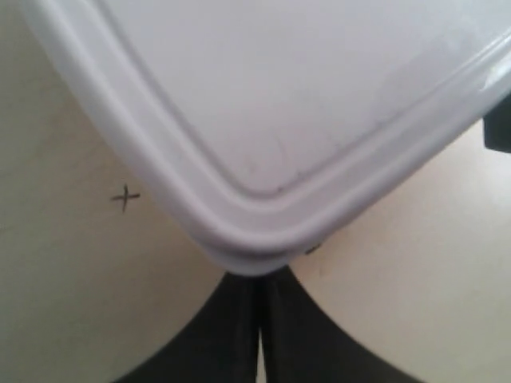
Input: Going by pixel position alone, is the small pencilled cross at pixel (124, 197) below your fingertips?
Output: no
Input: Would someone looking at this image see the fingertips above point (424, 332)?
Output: yes
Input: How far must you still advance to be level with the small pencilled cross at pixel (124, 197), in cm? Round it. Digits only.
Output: 3
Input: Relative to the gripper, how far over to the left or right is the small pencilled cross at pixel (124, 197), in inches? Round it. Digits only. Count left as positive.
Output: 2
